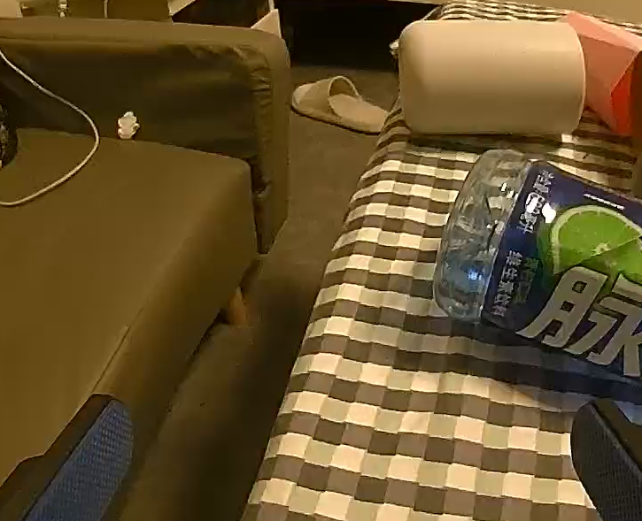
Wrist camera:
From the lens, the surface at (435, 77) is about 11.0 inches away.
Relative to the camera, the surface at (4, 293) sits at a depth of 21.6 inches.
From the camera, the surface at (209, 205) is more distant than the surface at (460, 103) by 14.4 inches.
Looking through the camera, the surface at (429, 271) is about 9.6 inches away.
